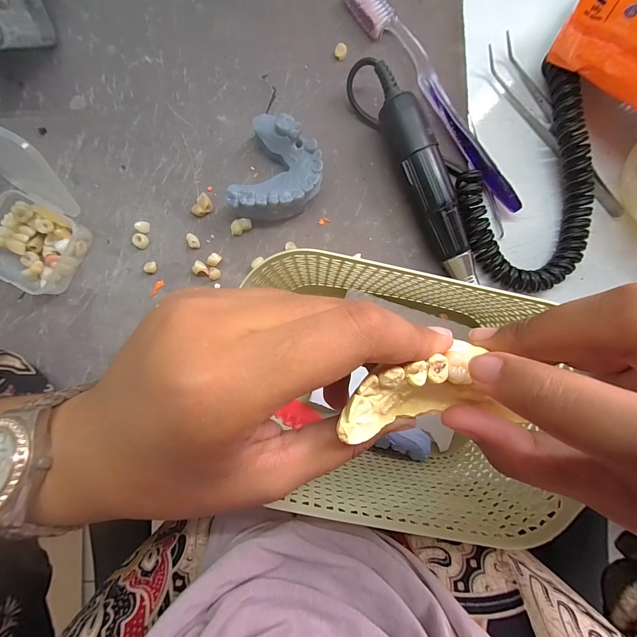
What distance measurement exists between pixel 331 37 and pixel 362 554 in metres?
0.33

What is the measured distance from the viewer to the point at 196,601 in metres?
0.13

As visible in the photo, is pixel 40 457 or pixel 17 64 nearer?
pixel 40 457

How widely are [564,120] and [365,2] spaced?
0.15m

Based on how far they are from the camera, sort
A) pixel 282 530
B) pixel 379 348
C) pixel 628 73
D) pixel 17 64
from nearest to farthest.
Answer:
pixel 379 348
pixel 282 530
pixel 628 73
pixel 17 64

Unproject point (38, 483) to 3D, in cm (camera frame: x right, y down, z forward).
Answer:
(-9.2, 5.5, 10.1)

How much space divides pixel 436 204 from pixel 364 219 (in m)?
0.05

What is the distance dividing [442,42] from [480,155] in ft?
0.28

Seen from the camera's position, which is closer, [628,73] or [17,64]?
[628,73]

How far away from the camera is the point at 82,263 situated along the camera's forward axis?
0.21m

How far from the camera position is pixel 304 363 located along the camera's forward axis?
0.07 metres

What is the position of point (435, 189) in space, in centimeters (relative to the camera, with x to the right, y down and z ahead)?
(7.3, -8.1, 19.2)

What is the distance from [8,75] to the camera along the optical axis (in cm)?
21.1

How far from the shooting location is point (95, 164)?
0.22m

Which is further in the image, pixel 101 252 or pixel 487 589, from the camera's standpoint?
pixel 101 252

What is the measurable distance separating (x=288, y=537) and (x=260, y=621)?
0.108ft

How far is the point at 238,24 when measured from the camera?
8.50 inches

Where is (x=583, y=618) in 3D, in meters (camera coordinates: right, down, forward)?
(0.128, 0.145, 0.148)

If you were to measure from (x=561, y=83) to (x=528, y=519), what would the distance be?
0.26m

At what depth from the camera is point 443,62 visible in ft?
0.70

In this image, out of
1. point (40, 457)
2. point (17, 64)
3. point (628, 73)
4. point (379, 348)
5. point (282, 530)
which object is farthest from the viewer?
point (17, 64)

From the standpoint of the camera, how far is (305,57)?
0.22 metres

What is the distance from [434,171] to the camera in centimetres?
19.1
